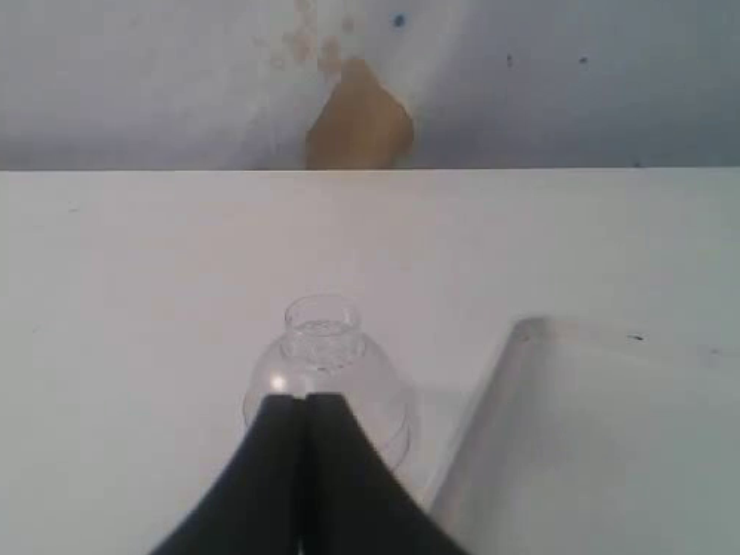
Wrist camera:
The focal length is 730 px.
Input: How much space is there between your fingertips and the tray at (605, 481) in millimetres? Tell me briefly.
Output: Roughly 302 millimetres.
